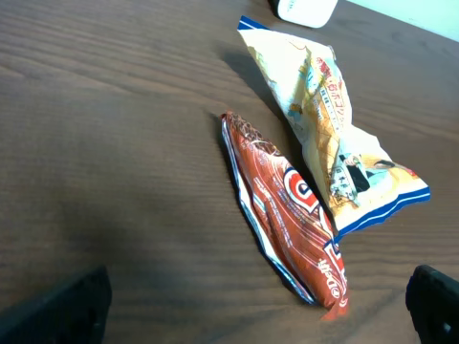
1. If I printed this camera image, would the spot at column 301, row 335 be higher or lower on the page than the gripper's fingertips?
lower
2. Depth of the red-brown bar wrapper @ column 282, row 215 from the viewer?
21.6cm
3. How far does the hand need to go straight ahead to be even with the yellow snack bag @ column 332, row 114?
16.7cm
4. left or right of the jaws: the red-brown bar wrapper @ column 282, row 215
right
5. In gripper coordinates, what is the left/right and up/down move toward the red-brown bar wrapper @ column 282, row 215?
1.8cm right / 5.0cm down
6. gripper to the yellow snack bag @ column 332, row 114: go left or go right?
right
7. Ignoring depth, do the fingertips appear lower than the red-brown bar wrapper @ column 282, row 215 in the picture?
yes
